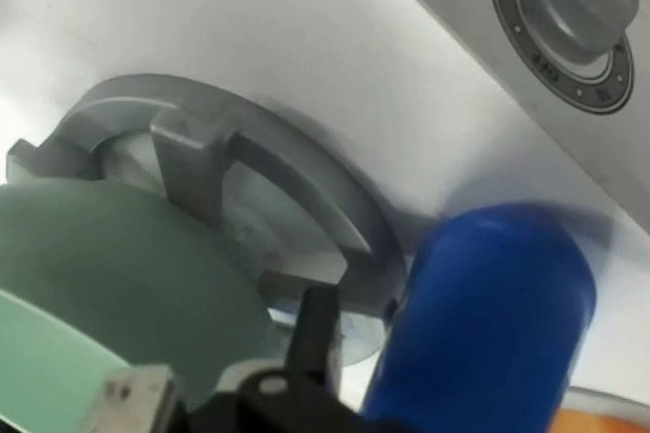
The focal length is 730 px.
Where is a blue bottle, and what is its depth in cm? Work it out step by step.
Position in the image: (493, 321)
Edge pixels: (404, 301), (572, 363)
Apparent size = √((572 − 404)² + (363 − 301)²) = 179 px
Physical size ≈ 4.2 cm
Depth = focal length × physical size ÷ apparent size = 730 × 4.2 ÷ 179 = 17.1 cm
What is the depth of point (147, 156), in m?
0.225
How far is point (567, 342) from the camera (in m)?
0.171
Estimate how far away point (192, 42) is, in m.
0.195
